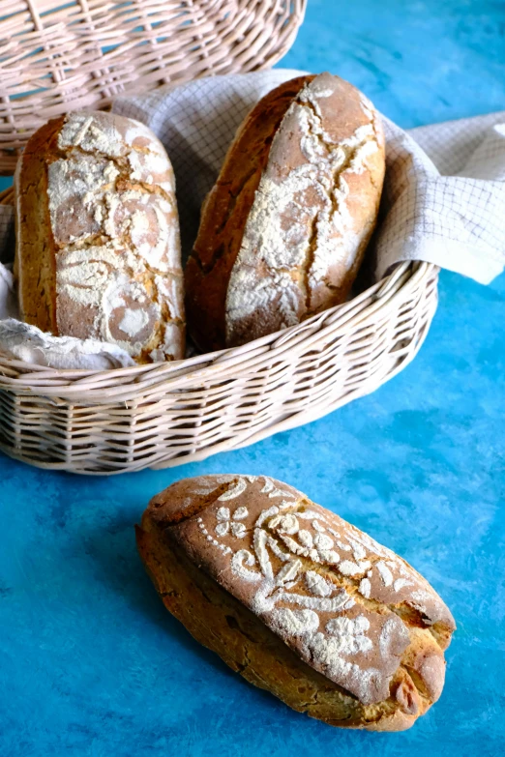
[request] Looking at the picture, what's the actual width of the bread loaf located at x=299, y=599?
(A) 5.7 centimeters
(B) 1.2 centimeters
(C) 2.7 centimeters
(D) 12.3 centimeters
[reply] D
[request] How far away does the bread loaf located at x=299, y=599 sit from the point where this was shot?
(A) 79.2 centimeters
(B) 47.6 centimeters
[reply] A
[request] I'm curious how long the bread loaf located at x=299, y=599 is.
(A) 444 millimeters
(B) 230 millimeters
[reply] B
